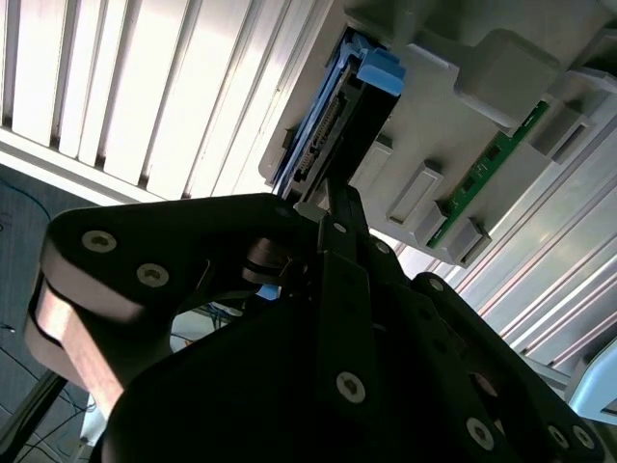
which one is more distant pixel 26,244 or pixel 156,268 pixel 26,244
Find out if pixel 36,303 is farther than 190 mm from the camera No
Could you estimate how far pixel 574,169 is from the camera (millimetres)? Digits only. 308
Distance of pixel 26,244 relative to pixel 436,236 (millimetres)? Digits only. 1598
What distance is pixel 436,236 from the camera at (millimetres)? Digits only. 314
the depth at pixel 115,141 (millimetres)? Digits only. 322
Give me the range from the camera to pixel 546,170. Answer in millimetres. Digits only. 309
